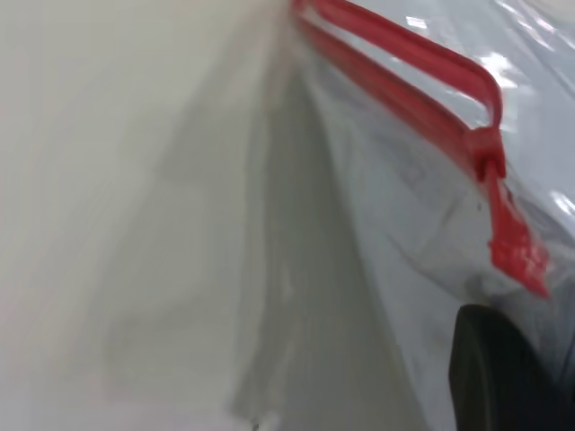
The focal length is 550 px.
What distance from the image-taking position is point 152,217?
220 mm

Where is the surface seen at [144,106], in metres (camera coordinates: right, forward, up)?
(-0.065, 0.240, 0.050)

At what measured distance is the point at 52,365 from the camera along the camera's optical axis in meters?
0.185

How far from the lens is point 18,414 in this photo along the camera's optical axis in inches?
6.90

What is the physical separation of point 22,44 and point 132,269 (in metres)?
0.111

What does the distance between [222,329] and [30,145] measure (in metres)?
0.105

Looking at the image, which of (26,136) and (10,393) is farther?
(26,136)

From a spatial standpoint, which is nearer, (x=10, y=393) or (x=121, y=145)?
(x=10, y=393)

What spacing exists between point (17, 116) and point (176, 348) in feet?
0.375

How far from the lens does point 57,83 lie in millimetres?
232

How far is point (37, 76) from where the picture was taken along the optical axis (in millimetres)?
231

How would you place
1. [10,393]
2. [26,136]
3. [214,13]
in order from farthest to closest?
[214,13], [26,136], [10,393]

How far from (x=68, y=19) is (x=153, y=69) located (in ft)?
0.138

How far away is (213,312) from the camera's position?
21.1cm

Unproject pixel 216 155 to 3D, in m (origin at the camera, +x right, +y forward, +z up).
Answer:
(-0.034, 0.242, 0.029)

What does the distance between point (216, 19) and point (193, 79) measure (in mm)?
39

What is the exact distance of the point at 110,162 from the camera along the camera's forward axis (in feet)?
0.740

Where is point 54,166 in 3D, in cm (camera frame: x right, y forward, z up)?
(-9.4, 21.9, 2.2)

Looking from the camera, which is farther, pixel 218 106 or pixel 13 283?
pixel 218 106

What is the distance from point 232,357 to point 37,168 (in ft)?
0.347

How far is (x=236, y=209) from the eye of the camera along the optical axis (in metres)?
0.234

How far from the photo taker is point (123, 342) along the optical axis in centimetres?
19.5

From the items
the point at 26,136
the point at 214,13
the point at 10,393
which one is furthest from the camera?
the point at 214,13
